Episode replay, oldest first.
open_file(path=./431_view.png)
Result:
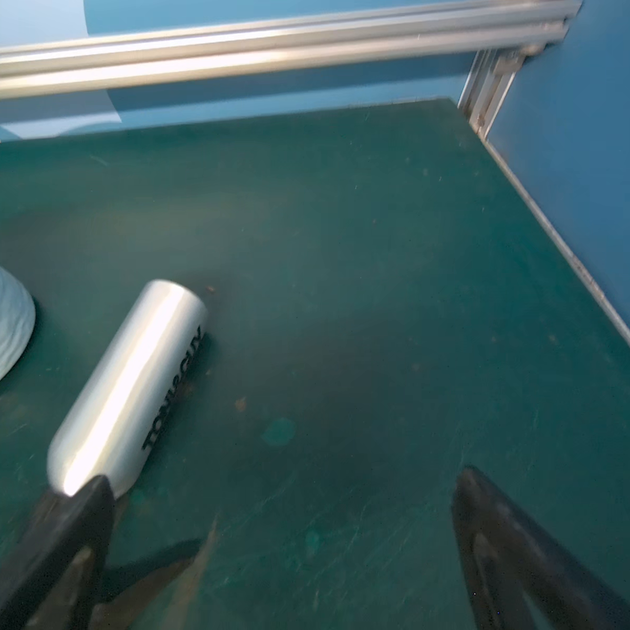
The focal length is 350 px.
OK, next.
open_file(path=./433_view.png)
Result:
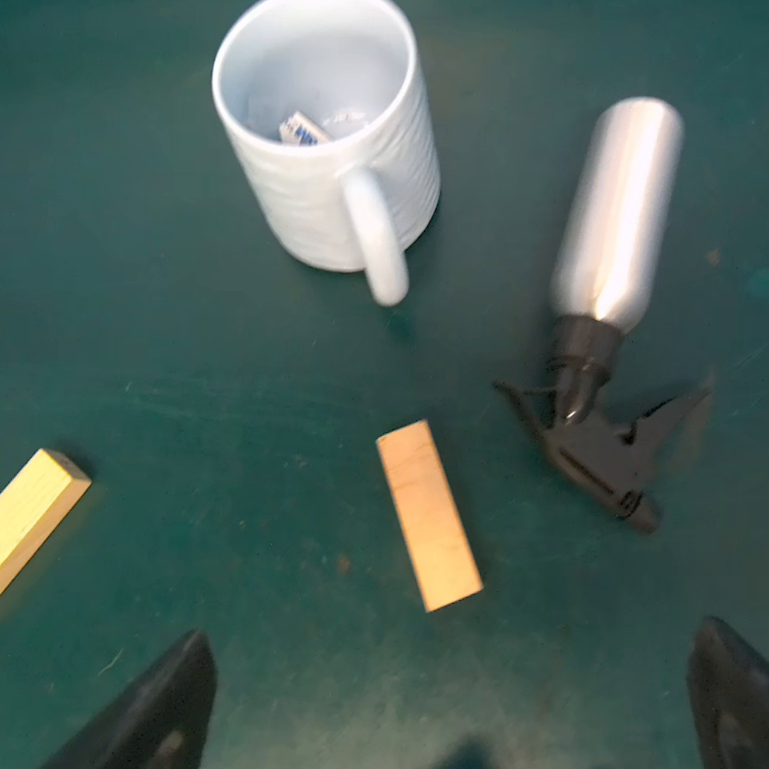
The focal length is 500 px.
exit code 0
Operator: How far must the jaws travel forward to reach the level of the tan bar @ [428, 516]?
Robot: 11.2 cm
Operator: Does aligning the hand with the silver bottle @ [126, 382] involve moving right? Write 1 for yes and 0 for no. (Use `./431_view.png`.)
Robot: 0
